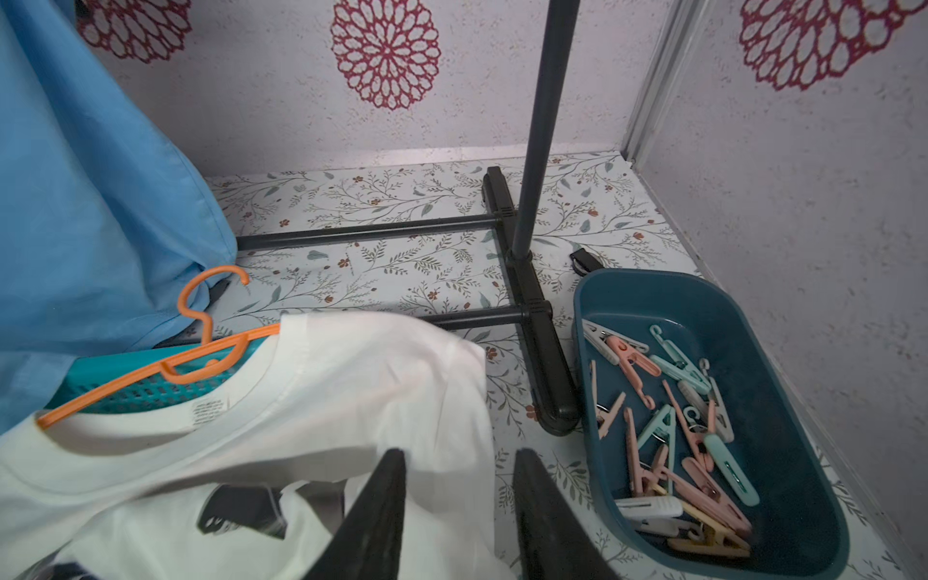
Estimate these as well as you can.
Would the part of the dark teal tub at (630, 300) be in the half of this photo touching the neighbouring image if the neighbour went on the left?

No.

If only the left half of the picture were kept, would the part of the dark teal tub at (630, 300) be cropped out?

Yes.

